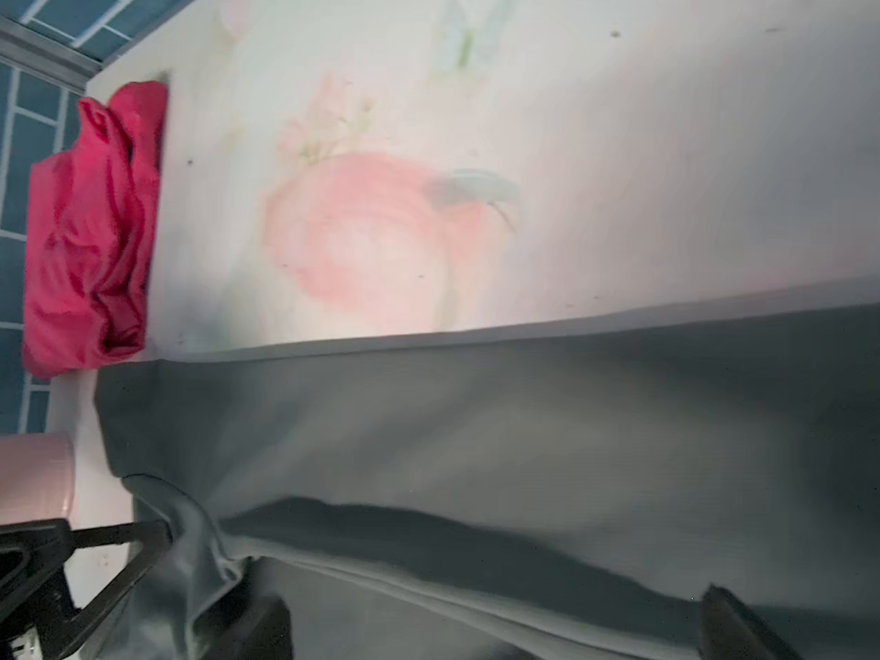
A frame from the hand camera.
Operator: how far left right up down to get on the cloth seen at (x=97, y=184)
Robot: Left: 30.1 cm, then up: 2.7 cm.
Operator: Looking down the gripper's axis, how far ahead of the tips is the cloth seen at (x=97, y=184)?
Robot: Approx. 32.4 cm.
